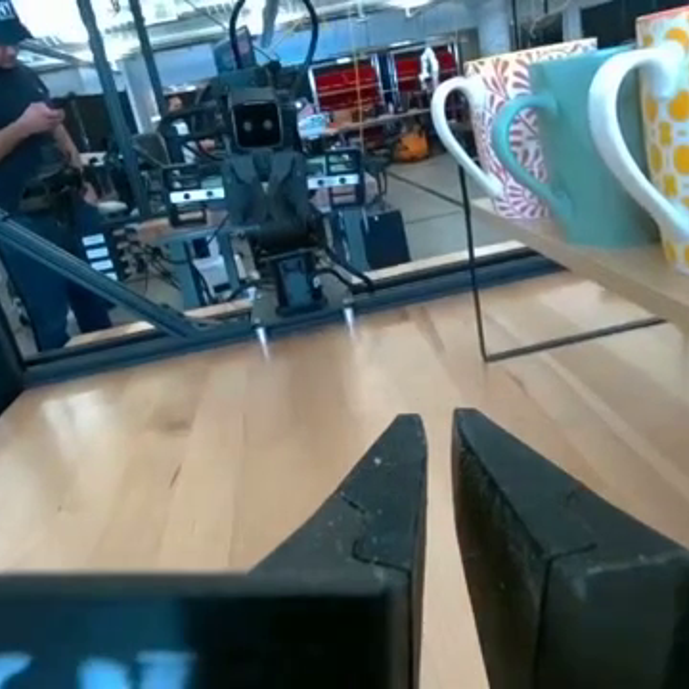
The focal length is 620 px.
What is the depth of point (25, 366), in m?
0.75
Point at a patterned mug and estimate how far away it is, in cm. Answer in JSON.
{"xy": [492, 83], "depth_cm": 38.9}
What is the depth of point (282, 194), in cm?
55.0
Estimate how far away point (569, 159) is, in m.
0.32
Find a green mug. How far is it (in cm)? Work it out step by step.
Location: (603, 219)
Endpoints: (556, 60), (583, 243)
Size in pixels = √((583 − 556)² + (243 − 60)²) = 185 px
Actual size ≈ 9.5 cm
Depth = focal length × actual size ÷ size in pixels = 620 × 9.5 ÷ 185 = 31.8 cm
